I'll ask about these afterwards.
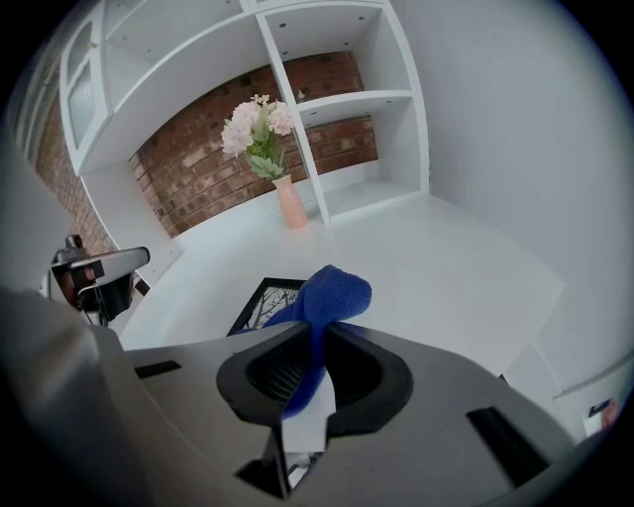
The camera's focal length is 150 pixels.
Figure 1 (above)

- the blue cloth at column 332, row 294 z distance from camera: 11.3 centimeters
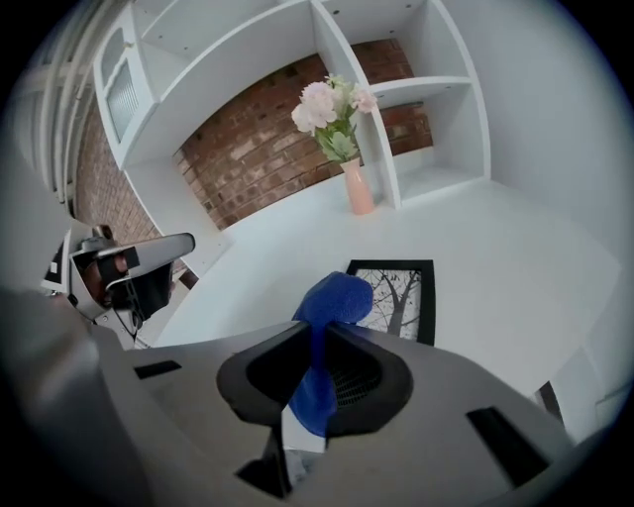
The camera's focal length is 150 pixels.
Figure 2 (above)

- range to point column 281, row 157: 52.4 centimeters
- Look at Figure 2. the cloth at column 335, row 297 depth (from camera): 11.3 centimeters
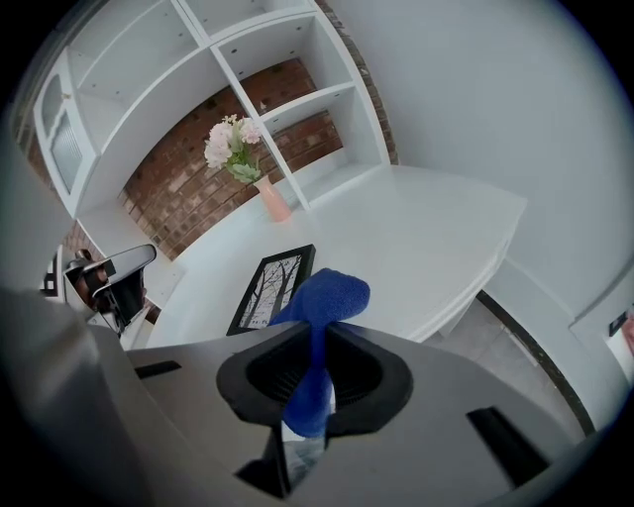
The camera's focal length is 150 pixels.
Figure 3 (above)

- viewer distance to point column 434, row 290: 13.1 centimeters
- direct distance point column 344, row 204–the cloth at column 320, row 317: 27.9 centimeters
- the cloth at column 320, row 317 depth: 10.4 centimeters
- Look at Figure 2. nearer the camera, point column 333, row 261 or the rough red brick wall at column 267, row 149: point column 333, row 261
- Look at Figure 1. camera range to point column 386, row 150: 40.0 centimeters
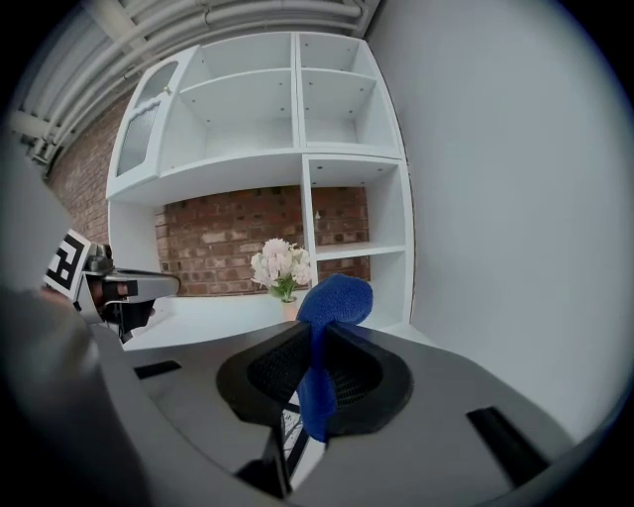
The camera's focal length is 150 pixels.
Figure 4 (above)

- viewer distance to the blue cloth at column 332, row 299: 11.1 centimeters
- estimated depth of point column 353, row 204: 66.9 centimeters
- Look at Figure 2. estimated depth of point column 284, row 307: 22.3 centimeters
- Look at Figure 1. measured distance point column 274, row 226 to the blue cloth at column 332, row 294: 36.6 centimeters
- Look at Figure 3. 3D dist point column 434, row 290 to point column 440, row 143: 65.2 centimeters
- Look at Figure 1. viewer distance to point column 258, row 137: 21.3 centimeters
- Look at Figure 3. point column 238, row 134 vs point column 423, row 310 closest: point column 423, row 310
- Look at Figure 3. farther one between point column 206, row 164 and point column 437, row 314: point column 206, row 164
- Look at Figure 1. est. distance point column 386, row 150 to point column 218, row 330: 61.2 centimeters
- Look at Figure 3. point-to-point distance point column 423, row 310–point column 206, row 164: 78.8 centimeters
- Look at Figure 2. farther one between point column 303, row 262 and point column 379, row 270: point column 303, row 262
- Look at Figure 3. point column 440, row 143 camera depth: 41.9 centimeters
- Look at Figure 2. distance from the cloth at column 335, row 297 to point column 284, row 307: 13.9 centimeters
